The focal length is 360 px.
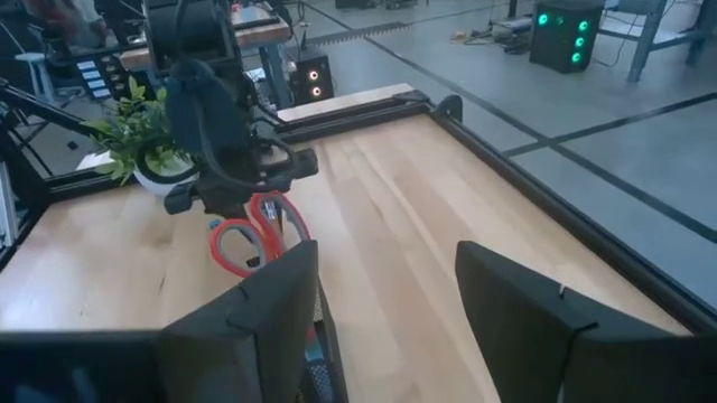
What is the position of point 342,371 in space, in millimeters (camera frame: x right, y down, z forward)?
(-15, 147, 312)

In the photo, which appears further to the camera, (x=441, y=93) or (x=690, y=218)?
(x=441, y=93)

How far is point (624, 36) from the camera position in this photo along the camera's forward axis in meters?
2.58

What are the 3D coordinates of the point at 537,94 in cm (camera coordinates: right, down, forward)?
(126.7, -75.0, 259.7)

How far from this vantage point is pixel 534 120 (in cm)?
229.3

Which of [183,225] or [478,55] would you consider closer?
[183,225]

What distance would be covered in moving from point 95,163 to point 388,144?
1.894ft

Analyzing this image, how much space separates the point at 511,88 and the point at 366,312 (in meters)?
2.78

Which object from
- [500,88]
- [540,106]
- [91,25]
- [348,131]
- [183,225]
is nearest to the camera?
[183,225]

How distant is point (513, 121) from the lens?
2.32 metres

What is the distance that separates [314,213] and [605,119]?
2344 millimetres

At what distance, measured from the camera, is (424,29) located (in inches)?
174.85

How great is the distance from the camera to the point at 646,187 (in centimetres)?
164.6

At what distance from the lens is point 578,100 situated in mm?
2448

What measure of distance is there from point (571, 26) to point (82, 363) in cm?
339.0

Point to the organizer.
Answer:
(322,361)

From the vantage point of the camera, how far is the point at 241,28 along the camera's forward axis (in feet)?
5.77

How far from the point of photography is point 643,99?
2.34 m
